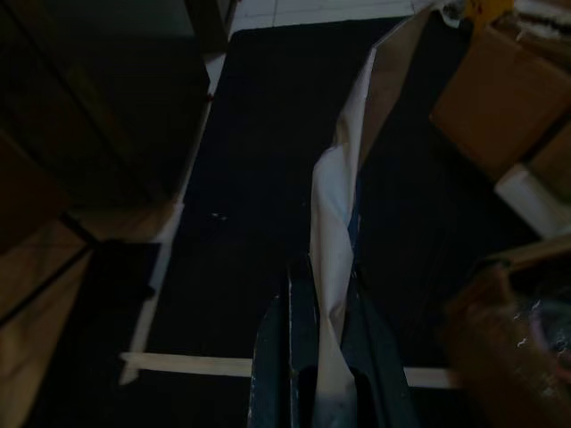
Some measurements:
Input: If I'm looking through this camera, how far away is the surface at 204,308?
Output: 83.5 centimetres
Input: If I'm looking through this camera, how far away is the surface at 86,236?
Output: 76.4 centimetres
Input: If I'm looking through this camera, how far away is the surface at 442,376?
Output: 69.7 centimetres
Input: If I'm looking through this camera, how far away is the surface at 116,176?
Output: 88.8 centimetres
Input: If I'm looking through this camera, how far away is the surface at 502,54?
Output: 78.9 centimetres
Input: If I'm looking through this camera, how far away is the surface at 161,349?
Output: 79.4 centimetres
